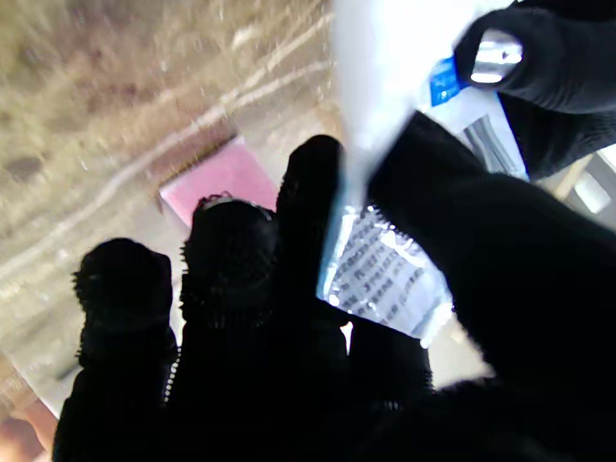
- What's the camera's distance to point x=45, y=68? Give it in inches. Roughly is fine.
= 3
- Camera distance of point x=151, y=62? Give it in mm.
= 95
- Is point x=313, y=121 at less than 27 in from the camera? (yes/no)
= Yes
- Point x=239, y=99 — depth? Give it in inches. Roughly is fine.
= 6
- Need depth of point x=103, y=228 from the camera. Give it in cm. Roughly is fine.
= 16
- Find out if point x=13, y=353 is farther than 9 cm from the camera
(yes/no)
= Yes
